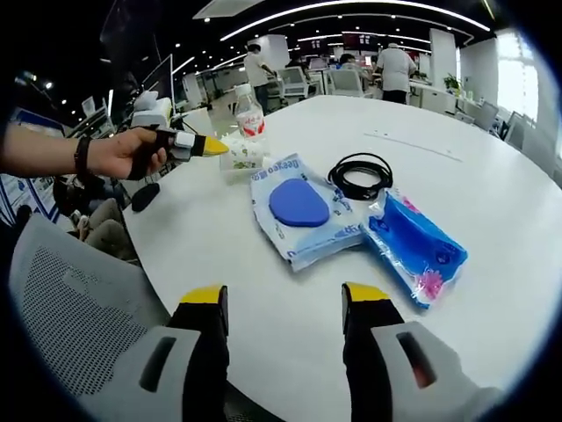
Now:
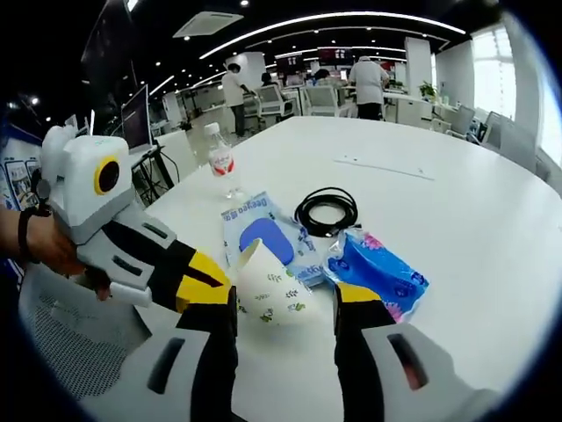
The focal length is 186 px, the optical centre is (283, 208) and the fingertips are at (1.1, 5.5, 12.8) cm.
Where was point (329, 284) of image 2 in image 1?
[369, 244]
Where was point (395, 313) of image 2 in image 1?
[436, 282]
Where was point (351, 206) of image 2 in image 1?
[386, 173]
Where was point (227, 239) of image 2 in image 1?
[256, 197]
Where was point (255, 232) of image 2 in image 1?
[287, 192]
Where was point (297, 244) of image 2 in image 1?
[332, 204]
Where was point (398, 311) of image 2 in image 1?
[439, 279]
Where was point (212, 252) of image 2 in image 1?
[239, 210]
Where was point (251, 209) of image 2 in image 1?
[282, 170]
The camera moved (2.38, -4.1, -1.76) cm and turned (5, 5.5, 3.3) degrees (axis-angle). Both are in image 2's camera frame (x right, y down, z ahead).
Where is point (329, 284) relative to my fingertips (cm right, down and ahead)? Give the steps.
Match in image 1: (369, 244)
Lens distortion: too large to triangulate
Depth by eye ≈ 22.4 cm
Right of the camera ≈ 6.0 cm
Down from the camera ≈ 10.0 cm
From the fingertips = (right, down, depth) - fingertips = (6.0, 10.0, 22.4) - (1.1, 5.5, 12.8) = (4.9, 4.5, 9.6) cm
Would closing now pinch that exact spot? no
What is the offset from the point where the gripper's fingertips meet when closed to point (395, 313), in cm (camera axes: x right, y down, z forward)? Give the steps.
Match in image 1: (436, 282)
Lens distortion: too large to triangulate
Depth by eye ≈ 15.8 cm
Right of the camera ≈ 12.7 cm
Down from the camera ≈ 12.0 cm
From the fingertips = (right, down, depth) - fingertips = (12.7, 12.0, 15.8) - (1.1, 5.5, 12.8) = (11.6, 6.5, 3.0) cm
Would closing now pinch that exact spot? no
